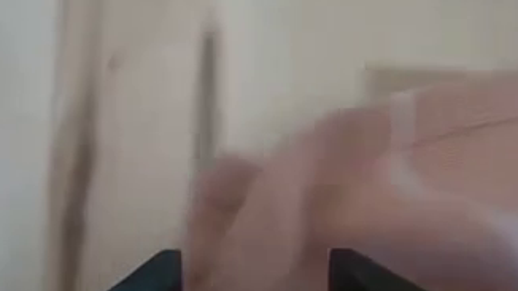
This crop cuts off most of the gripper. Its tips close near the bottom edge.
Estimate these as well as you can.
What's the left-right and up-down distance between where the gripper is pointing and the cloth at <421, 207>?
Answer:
Just 4.6cm to the right and 0.3cm up.
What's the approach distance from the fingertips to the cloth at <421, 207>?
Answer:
That'd be 3.3cm.
